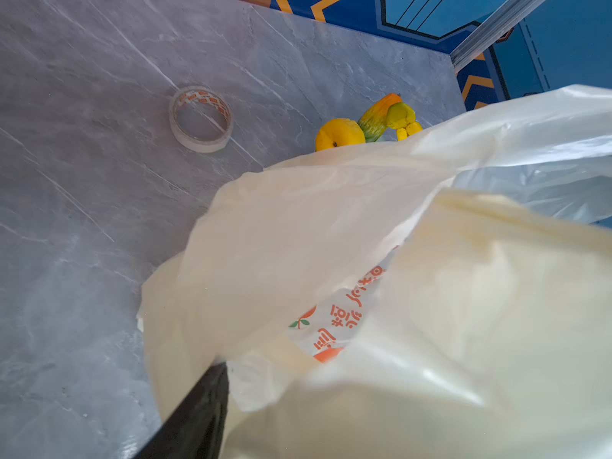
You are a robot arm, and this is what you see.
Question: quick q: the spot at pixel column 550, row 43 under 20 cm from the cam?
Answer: No

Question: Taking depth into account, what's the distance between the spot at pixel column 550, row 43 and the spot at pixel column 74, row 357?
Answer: 105.1 cm

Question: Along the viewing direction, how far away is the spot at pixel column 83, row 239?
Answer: 32.0 cm

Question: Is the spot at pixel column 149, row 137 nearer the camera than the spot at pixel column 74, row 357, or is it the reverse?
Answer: The spot at pixel column 74, row 357

